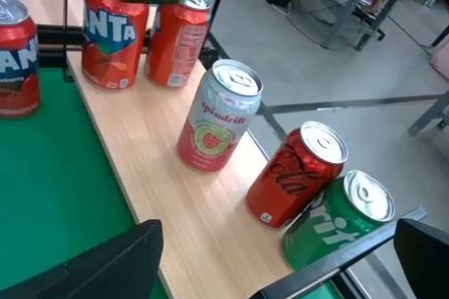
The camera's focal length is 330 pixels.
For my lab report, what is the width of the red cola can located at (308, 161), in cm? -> around 5.8 cm
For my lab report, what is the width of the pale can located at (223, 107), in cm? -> around 6.2 cm
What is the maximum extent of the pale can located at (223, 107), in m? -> around 0.128 m
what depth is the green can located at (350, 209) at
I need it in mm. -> around 288 mm
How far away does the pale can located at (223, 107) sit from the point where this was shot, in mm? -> around 322 mm
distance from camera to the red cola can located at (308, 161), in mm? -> around 311 mm
